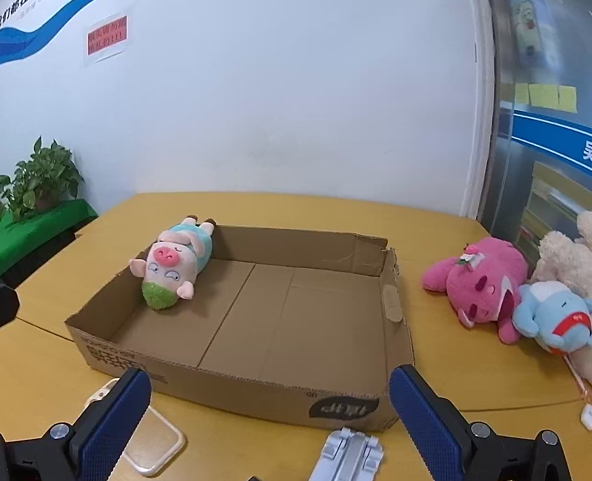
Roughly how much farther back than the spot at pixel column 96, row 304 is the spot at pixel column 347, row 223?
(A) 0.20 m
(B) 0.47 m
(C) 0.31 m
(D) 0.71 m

(B) 0.47 m

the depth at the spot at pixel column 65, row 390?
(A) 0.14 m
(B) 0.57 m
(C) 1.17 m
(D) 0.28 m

(D) 0.28 m

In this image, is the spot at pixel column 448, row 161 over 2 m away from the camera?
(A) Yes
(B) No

(B) No

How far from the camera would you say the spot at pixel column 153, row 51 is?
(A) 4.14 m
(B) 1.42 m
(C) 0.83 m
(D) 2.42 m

(C) 0.83 m

